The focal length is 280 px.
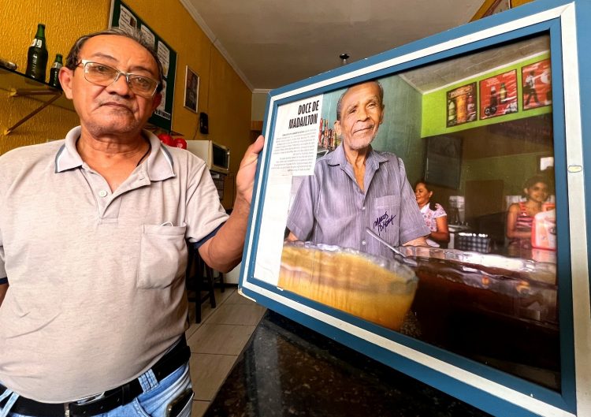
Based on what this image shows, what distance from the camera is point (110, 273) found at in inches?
25.5

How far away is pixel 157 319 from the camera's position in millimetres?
701

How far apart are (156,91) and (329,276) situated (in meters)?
0.68

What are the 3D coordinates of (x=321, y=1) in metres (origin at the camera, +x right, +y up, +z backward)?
(0.22, 1.75, -2.39)

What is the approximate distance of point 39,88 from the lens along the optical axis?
121 cm

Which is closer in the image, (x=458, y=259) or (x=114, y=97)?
(x=458, y=259)

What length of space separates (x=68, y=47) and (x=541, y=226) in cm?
203

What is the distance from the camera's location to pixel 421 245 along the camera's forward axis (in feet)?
1.28

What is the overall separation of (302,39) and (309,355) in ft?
10.5

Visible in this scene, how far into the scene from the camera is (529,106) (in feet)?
1.06

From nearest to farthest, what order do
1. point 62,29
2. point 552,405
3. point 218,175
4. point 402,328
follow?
point 552,405 < point 402,328 < point 62,29 < point 218,175

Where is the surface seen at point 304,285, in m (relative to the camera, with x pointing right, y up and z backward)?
(0.02, -0.14, -0.52)

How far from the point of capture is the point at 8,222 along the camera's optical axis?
64 centimetres

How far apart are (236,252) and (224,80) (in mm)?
3262

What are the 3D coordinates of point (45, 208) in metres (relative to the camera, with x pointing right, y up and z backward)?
(-0.57, 0.00, -0.65)

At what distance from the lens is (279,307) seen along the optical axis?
0.55 metres

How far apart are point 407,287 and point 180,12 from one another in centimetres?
293

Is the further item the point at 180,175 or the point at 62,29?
the point at 62,29

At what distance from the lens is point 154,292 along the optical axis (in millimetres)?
694

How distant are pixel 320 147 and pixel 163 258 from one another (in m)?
0.47

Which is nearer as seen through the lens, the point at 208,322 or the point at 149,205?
the point at 149,205

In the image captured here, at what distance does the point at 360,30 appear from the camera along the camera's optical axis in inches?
111

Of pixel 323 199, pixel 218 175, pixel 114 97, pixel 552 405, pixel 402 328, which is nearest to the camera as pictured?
pixel 552 405
